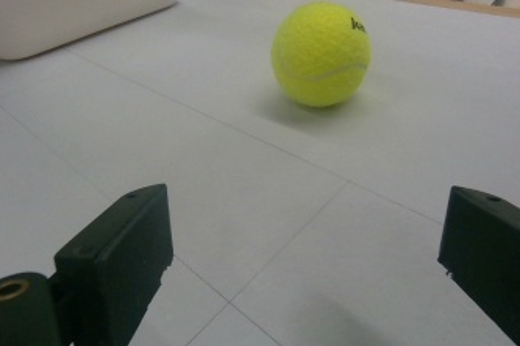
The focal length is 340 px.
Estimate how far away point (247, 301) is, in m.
0.144
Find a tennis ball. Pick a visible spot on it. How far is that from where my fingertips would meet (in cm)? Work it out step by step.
Where the fingertips would meet: pixel (300, 212), depth ≈ 11.2 cm
Tennis ball: pixel (322, 47), depth ≈ 20.2 cm
Ahead = object depth − fingertip depth = 20.2 − 11.2 = 9.0 cm
Right of the fingertips ≈ 2.0 cm
Down from the fingertips ≈ -9.2 cm
Straight-line distance = √(ahead² + right² + down²) = √(9.0² + 2.0² + (-9.2)²) = 13.0 cm
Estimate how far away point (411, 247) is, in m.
0.158
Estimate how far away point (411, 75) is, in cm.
27.1
